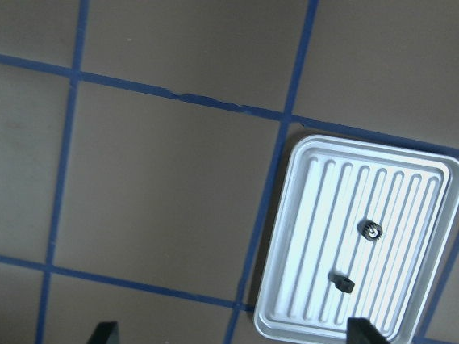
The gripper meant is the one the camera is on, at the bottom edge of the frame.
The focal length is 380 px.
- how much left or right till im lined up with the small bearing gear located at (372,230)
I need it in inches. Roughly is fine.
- I'd say 7 in right.
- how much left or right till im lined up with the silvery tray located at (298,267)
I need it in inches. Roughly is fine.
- I'd say 4 in right.
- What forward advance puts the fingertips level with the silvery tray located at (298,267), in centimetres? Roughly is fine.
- The silvery tray located at (298,267): 29 cm.
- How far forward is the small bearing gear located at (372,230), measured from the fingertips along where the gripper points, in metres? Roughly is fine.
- Around 0.28 m to go.
